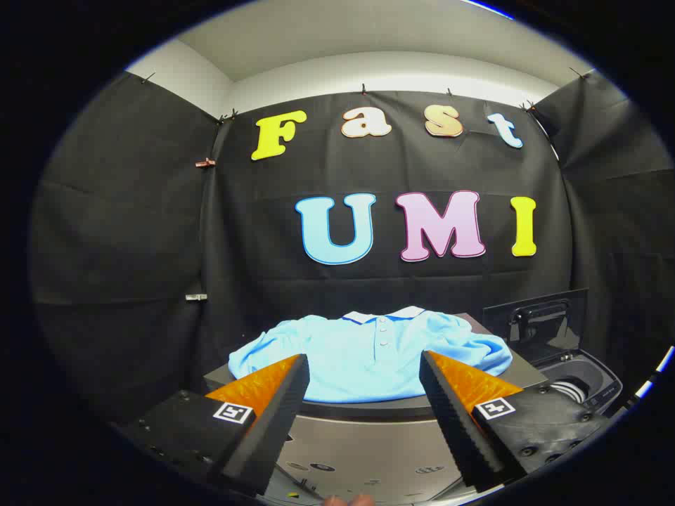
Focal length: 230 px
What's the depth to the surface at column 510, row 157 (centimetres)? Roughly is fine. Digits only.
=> 79
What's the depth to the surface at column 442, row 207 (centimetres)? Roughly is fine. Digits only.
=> 86
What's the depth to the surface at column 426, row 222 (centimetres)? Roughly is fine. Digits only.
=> 88
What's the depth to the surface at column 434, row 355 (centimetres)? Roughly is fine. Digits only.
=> 12
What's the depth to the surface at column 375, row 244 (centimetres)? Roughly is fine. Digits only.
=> 91
